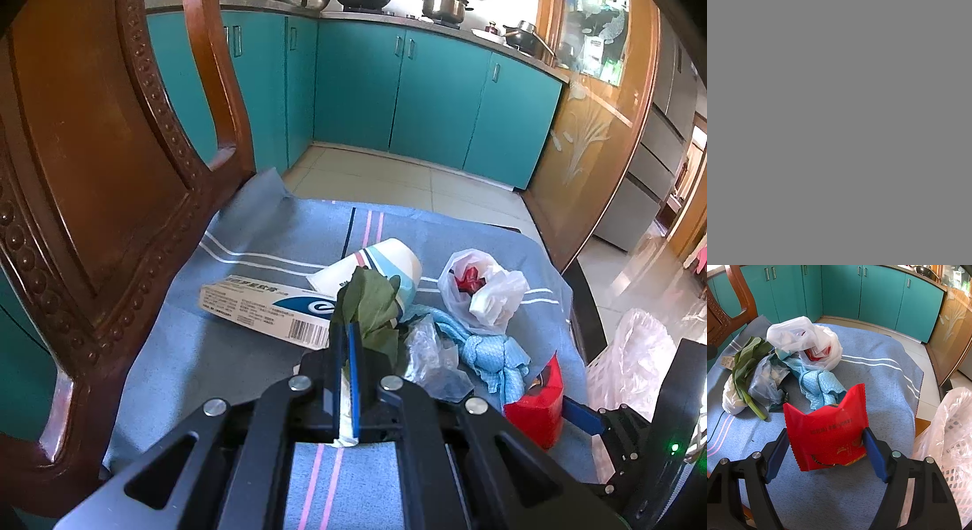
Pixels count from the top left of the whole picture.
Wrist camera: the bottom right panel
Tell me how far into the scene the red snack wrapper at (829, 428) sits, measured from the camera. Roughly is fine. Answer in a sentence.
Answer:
The range from the camera to the red snack wrapper at (829, 428) is 9 centimetres.
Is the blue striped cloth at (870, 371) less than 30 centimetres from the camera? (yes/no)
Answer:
Yes
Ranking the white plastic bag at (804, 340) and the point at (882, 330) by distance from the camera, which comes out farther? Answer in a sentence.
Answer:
When the white plastic bag at (804, 340) and the point at (882, 330) are compared by camera distance, the farther is the point at (882, 330).
